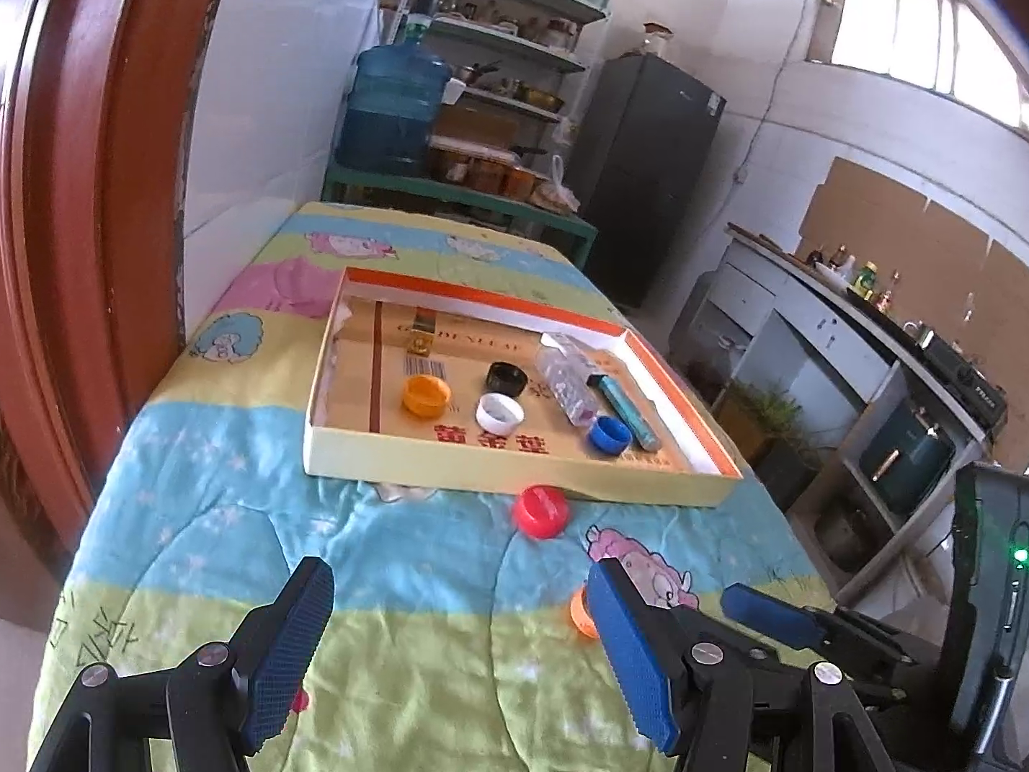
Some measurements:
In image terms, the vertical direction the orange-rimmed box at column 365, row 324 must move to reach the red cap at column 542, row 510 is down.
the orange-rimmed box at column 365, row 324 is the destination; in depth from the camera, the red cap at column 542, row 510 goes farther
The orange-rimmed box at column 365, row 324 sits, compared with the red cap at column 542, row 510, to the left in the photo.
